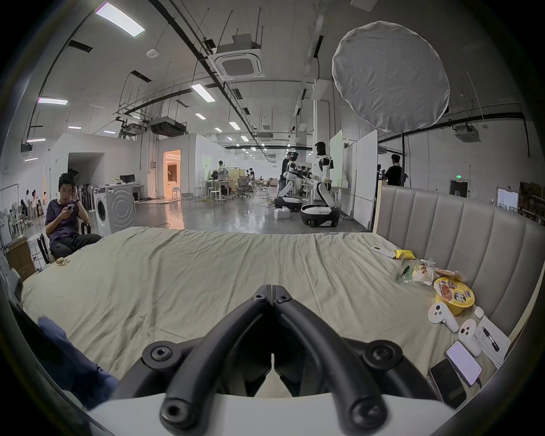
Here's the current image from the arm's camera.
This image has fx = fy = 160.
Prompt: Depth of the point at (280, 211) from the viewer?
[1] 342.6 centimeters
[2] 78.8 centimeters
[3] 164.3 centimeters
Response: [1]

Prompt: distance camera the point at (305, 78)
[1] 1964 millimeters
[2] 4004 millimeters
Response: [2]

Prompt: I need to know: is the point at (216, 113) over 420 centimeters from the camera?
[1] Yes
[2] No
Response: [1]

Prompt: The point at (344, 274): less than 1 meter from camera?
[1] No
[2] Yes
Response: [2]

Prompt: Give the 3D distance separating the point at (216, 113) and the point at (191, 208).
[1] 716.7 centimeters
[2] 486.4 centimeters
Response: [2]

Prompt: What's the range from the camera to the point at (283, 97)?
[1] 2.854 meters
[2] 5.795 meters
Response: [2]

